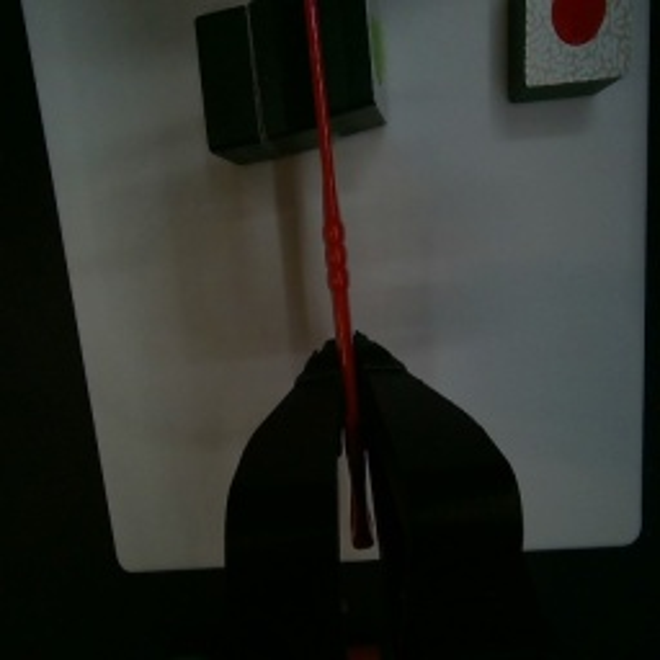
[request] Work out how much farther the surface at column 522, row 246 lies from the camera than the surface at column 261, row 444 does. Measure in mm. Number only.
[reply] 97
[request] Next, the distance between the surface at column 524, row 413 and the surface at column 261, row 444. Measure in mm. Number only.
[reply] 154
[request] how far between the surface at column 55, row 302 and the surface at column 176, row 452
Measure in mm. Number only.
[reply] 84
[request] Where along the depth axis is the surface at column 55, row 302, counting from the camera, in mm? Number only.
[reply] 205
